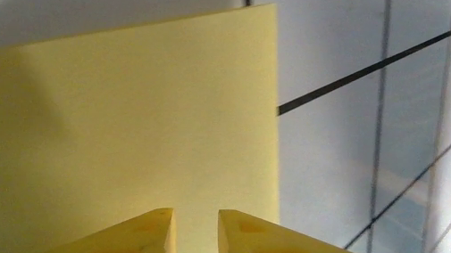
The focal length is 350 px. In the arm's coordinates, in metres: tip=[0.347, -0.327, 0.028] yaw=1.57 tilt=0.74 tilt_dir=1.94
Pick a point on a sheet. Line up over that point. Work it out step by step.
Sheet: at (130, 112)
Spot straight below the gripper: (162, 204)
Error right in the image ≈ -0.010 m
Error up in the image ≈ 0.030 m
Image right, in the arm's axes = (cos(yaw), sin(yaw)) = (cos(1.57), sin(1.57)) = (0.001, 1.000)
Image up, in the arm's axes = (-sin(yaw), cos(yaw)) = (-1.000, 0.001)
Move = error right × image right + error up × image up = -0.010 × (0.001, 1.000) + 0.030 × (-1.000, 0.001) = (-0.030, -0.010) m
Goal = tip + move = (0.347, -0.327) + (-0.030, -0.010) = (0.317, -0.337) m
Length of the move = √((-0.030)² + (-0.010)²) = 0.032 m
Lined up before moving (within 0.02 m)? 0.032 ≥ 0.02, so no
